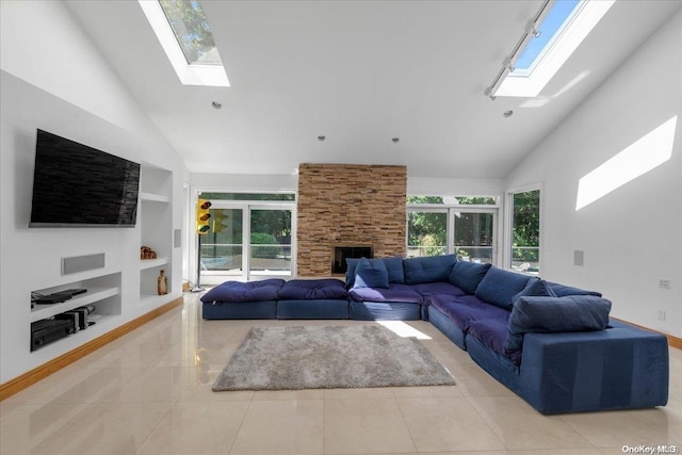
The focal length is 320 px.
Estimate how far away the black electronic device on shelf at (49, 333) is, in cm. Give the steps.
Edges: (30, 341), (72, 322)
Real span: about 41.5 cm
Span in the image = sqrt((72 - 30)^2 + (341 - 322)^2) = 46 px
Depth = focal length * real span / span in the image = 320 * 41.5 / 46 = 288.7 cm
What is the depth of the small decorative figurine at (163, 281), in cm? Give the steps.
Edges: (162, 269), (162, 295)
Real span: about 38.9 cm
Span in the image = 295 - 269 = 26 px
Depth = focal length * real span / span in the image = 320 * 38.9 / 26 = 478.8 cm
